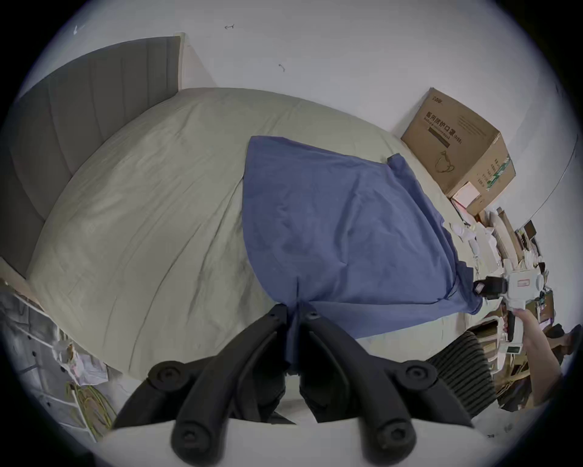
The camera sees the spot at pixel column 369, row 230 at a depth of 11.6 in.
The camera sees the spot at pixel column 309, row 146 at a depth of 16.2 in.
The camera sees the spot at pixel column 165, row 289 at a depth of 6.7 in.
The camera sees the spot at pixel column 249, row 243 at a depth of 9.2 in.
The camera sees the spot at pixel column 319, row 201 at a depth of 12.2 in.
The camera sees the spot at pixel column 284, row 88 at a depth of 29.8 in.
